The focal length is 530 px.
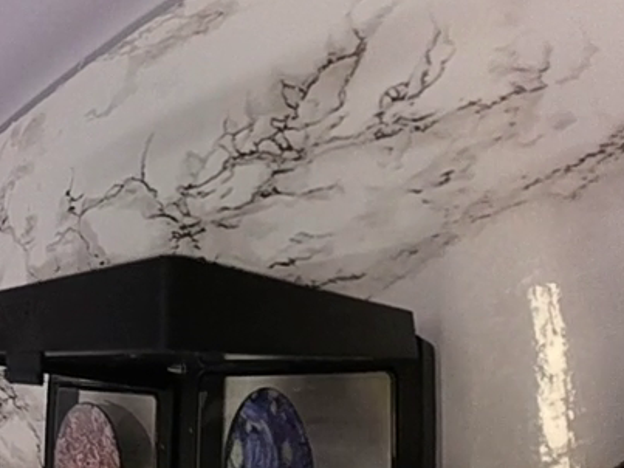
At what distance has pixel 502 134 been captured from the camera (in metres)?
0.122

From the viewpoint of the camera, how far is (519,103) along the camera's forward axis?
12.2cm

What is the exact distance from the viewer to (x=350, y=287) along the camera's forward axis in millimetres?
134

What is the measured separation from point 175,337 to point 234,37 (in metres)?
0.156

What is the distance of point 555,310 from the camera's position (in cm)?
10.5

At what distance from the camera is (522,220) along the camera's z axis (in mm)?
115

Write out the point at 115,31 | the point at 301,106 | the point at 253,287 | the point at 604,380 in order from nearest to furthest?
the point at 253,287
the point at 604,380
the point at 301,106
the point at 115,31

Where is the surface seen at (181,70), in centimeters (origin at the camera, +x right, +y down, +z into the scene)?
(-5.0, -6.4, 19.7)

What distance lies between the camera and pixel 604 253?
103mm

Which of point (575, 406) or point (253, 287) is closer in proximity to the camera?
point (253, 287)

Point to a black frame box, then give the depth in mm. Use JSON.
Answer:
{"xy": [177, 309], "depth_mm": 54}

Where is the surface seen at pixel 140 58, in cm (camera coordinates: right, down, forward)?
(-7.4, -7.8, 21.8)

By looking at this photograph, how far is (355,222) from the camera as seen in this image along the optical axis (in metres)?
0.138

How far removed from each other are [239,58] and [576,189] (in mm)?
122

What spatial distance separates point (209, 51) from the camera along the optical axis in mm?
191

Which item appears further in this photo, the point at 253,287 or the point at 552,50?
the point at 552,50

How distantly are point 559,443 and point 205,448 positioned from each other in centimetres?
9.0

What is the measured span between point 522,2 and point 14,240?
24.4cm
